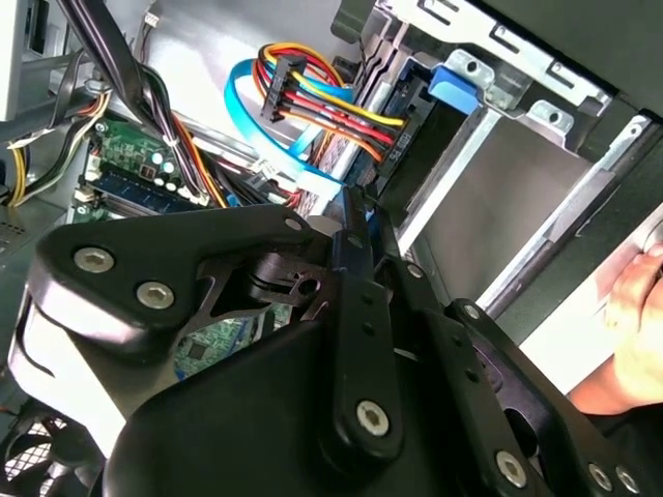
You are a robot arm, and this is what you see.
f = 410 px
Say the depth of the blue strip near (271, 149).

152 millimeters

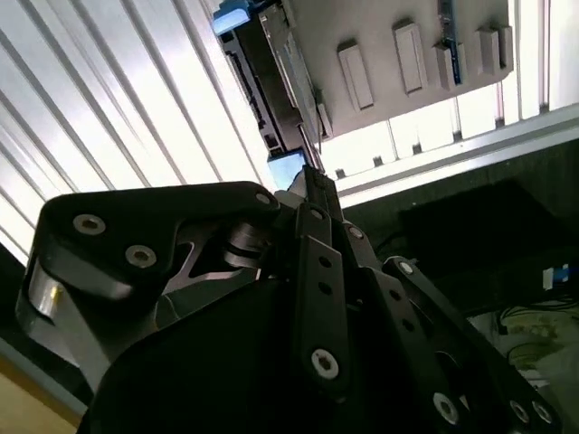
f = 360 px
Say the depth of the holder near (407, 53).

293 millimeters

